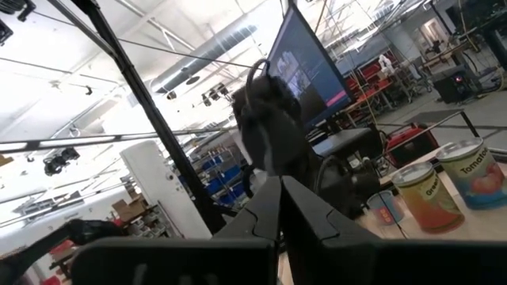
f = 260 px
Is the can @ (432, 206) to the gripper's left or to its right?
right
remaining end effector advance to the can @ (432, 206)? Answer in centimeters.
25.5
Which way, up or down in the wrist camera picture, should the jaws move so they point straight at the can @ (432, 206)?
down
